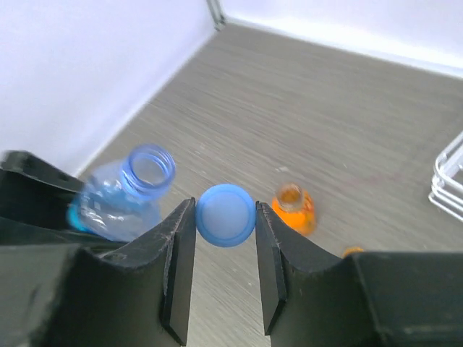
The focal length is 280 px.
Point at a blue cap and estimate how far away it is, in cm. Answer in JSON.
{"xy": [226, 215], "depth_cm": 13.9}
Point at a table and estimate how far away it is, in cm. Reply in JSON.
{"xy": [347, 159], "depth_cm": 51.1}
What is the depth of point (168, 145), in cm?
65.5
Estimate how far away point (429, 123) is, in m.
0.498
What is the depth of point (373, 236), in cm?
43.7
